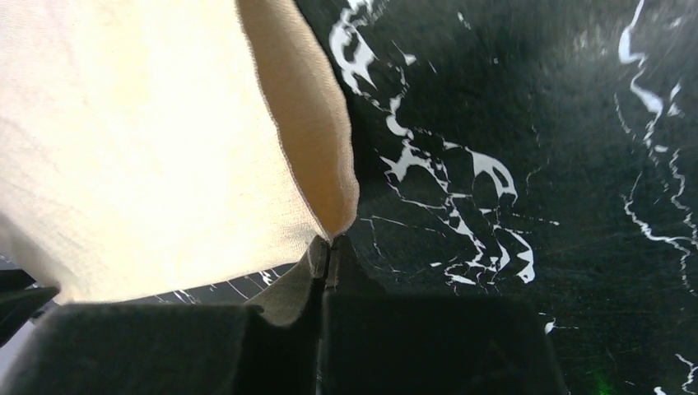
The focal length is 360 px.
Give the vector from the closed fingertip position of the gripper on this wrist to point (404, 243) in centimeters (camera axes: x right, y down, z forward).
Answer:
(3.7, 0.5, 4.3)

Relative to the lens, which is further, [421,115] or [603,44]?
[421,115]

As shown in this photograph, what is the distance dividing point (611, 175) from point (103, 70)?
9.76 inches

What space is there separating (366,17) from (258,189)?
11.5 centimetres

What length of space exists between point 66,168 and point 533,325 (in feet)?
1.091

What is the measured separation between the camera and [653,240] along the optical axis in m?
0.142

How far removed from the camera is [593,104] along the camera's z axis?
0.120 meters

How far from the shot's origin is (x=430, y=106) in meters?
0.141

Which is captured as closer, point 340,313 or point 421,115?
point 340,313

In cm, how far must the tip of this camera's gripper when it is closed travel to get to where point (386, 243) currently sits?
5.6

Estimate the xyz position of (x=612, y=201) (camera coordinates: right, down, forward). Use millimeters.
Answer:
(103, 0, 138)

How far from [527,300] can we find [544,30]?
5.25 inches

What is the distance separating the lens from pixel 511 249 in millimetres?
169

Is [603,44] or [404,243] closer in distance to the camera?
[603,44]

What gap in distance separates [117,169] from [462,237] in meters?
0.231

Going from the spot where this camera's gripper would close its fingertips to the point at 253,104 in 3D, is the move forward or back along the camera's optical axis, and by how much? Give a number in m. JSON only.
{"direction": "forward", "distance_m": 0.022}

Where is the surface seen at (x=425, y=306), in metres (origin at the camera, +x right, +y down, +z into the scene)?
(0.007, 0.010, 0.033)

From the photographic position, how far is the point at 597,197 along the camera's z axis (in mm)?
139

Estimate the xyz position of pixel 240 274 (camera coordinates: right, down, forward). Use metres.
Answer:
(-0.084, 0.056, 0.274)

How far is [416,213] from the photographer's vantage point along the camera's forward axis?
176 mm

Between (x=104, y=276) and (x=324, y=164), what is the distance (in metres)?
0.337

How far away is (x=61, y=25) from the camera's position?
0.599 ft

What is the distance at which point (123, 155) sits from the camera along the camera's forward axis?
0.233 meters

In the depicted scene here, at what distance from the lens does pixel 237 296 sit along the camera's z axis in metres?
0.297

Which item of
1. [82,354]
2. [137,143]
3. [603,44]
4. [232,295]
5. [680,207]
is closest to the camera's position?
[82,354]

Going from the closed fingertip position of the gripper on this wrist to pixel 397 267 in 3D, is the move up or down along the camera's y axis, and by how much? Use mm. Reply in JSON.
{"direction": "down", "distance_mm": 21}

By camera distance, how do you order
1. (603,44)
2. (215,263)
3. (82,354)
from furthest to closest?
(215,263) > (603,44) > (82,354)
